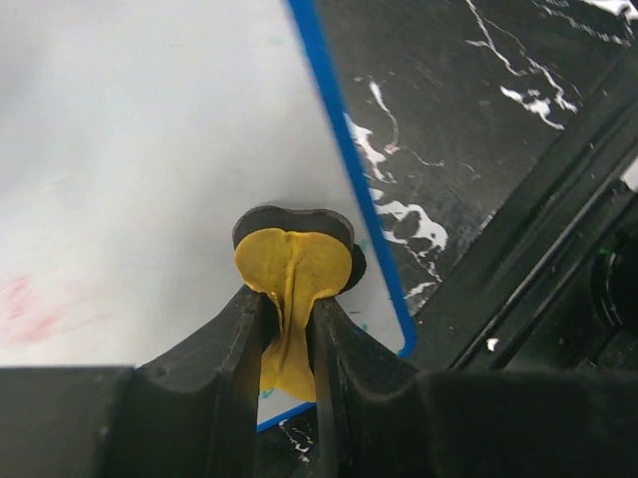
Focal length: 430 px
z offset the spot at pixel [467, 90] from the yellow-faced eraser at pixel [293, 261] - 0.112 m
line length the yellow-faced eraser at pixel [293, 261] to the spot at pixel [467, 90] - 0.165 m
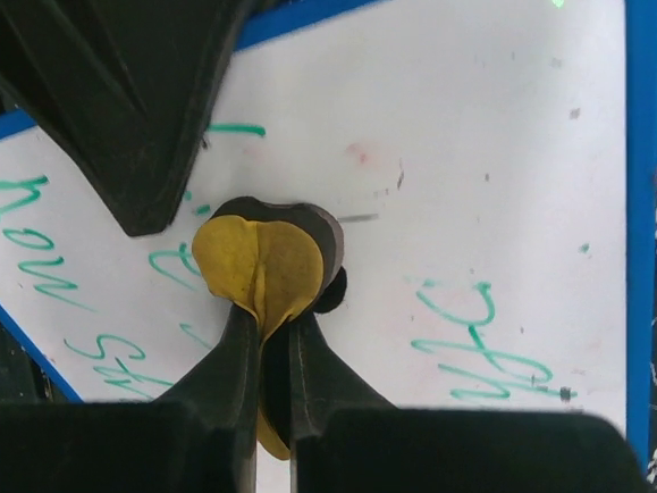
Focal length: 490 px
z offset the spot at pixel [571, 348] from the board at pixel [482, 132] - 0.032 m
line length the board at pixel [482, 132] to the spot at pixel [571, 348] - 0.072 m
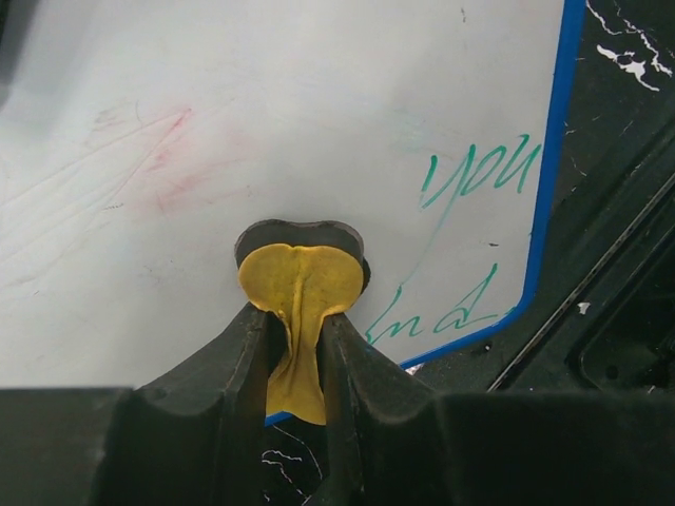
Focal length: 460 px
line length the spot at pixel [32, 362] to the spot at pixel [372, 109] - 0.121 m
